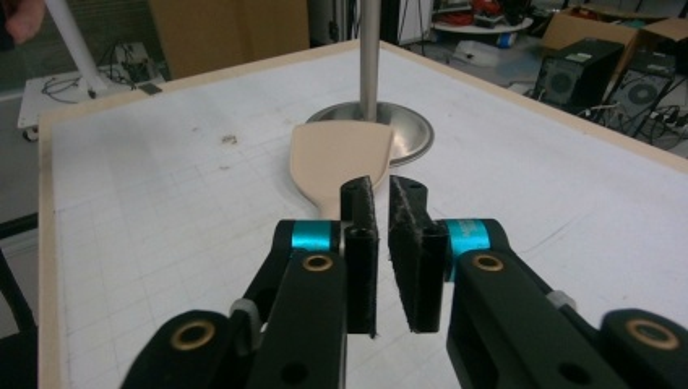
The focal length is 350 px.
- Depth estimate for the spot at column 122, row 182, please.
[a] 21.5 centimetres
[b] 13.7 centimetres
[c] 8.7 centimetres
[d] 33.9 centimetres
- d
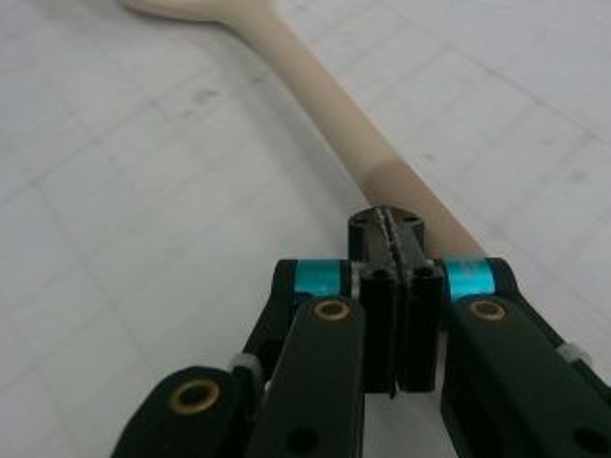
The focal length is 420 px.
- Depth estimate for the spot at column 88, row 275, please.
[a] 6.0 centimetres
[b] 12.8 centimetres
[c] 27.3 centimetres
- b
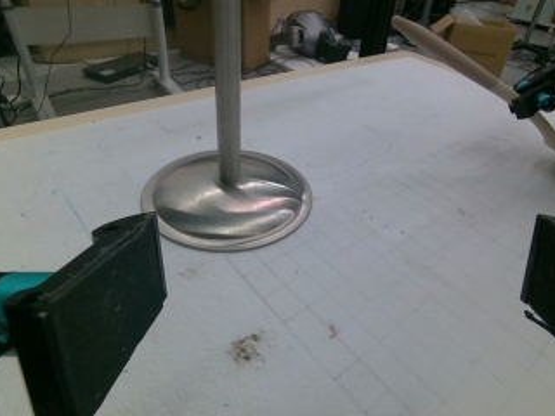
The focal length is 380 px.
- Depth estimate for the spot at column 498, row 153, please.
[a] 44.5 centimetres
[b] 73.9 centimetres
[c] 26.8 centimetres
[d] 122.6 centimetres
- a
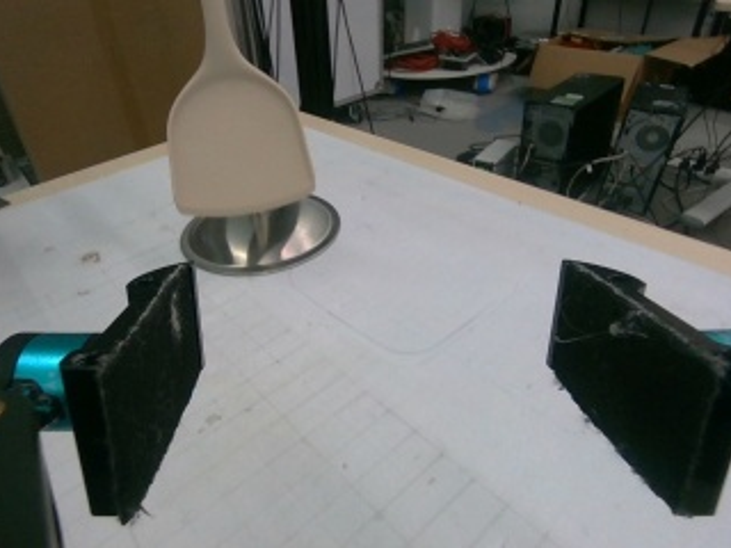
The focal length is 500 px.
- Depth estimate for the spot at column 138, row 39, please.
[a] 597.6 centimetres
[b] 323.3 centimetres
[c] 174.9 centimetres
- c
